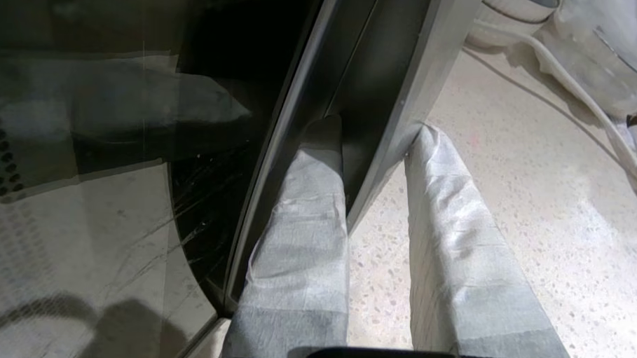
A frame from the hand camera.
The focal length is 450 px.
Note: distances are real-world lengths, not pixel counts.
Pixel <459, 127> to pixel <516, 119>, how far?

Measured in 3D, the distance from pixel <459, 127> to pixel <516, 119> is 8.2 cm.

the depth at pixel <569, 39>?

Pixel <569, 39> lies at roughly 44.4 cm from the camera.

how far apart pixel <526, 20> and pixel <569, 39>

Measured point to point, pixel <526, 20> and pixel <569, 39> are 5.0 cm apart.

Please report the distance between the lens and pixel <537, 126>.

Looking through the camera, pixel <537, 126> is about 45.1 cm away.

